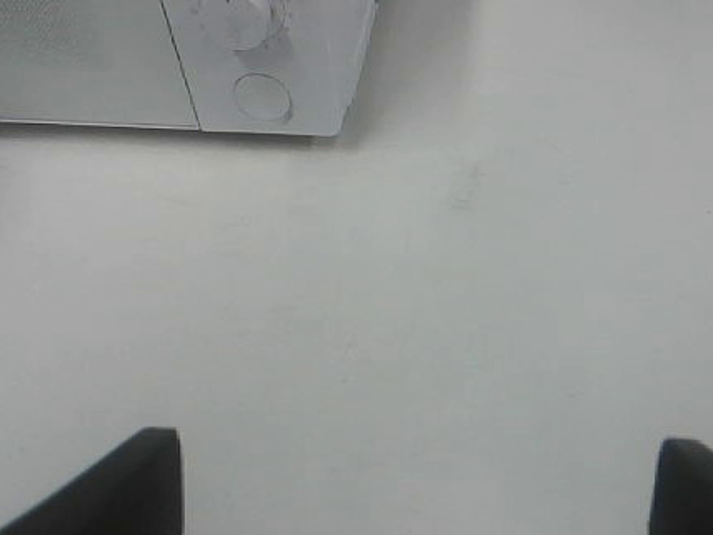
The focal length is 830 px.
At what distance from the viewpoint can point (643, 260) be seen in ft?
1.527

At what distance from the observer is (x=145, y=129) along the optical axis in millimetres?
562

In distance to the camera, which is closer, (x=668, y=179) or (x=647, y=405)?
(x=647, y=405)

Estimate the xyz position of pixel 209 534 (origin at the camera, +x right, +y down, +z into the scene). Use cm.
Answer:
(-6.7, 12.2, 38.7)

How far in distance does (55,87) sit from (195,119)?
0.087m

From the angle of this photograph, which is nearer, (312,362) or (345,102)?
(312,362)

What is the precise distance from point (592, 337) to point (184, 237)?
24.9 centimetres

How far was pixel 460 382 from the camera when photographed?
42.4cm

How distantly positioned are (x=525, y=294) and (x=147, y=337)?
0.209 m

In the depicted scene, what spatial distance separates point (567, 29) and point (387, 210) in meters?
0.230

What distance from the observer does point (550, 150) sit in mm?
534

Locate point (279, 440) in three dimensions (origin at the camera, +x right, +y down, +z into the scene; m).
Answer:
(-0.038, 0.085, 0.414)

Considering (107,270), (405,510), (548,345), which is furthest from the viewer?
(107,270)

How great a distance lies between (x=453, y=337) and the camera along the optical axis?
0.444m

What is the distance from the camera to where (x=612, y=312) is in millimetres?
443

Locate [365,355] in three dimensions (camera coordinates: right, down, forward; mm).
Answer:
(5, 47, 442)

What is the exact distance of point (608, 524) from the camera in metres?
0.366

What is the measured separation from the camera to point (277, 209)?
1.714ft

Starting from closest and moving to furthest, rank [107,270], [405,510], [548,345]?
[405,510]
[548,345]
[107,270]

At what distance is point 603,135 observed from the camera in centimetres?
53.9

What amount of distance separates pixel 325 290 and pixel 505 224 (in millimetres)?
116

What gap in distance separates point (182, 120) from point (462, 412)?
10.63 inches

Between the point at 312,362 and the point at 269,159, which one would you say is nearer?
the point at 312,362
